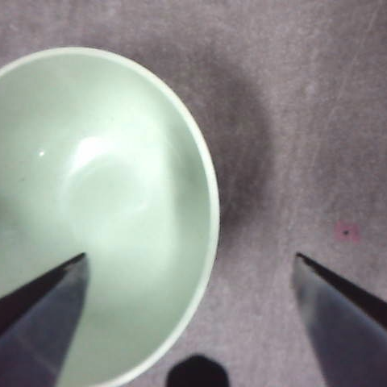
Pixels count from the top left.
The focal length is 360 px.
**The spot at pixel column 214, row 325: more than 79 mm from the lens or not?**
yes

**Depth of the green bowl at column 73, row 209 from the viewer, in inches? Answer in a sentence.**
Relative to the camera, the green bowl at column 73, row 209 sits at a depth of 8.2 in.

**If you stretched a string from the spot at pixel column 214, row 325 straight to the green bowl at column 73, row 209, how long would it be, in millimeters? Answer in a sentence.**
distance from the spot at pixel column 214, row 325 to the green bowl at column 73, row 209 is roughly 100 mm

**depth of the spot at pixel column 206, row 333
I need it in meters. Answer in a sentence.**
Measured from the camera, the spot at pixel column 206, row 333 is 0.184 m away.

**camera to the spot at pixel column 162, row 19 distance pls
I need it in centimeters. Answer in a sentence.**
In camera coordinates, the spot at pixel column 162, row 19 has a depth of 20.2 cm.

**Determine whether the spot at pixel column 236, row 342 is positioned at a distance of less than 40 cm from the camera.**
yes

